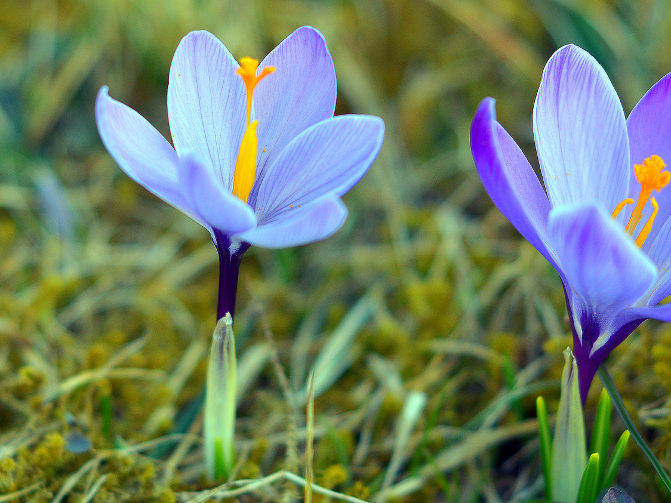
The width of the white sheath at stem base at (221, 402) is 0.005 m.
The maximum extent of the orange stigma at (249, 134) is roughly 0.021 m.
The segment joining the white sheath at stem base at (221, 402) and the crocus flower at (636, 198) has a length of 0.074 m.
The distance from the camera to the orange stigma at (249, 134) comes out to 0.132 m.
